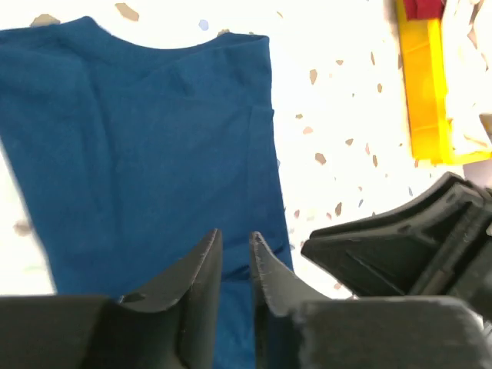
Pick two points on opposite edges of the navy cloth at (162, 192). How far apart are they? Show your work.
Physical size ≈ 21.9 cm
Edges: (27, 206), (278, 181)
Size in pixels = √((278 − 27)² + (206 − 181)²) = 252 px
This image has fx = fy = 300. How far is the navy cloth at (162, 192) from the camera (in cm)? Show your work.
Distance from the camera = focal length × physical size ÷ size in pixels = 300 × 21.9 ÷ 252 = 26.1 cm
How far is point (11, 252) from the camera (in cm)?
20.1
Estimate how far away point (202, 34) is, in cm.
28.7
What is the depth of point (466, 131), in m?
0.473
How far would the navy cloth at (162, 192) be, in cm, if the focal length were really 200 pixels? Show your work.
Distance from the camera = focal length × physical size ÷ size in pixels = 200 × 21.9 ÷ 252 = 17.4 cm
